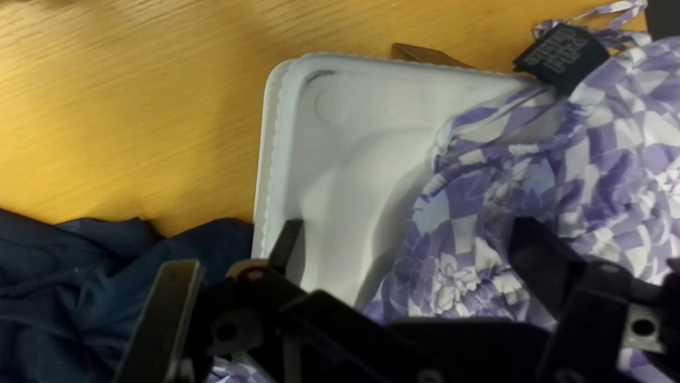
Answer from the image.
Left/right direction to push the navy-blue cloth @ (78,265) to the dark tag: right.
In image terms, the vertical direction the navy-blue cloth @ (78,265) must move to reach the dark tag is up.
the depth move for the navy-blue cloth @ (78,265) to reach the dark tag, relative to the camera, is closer
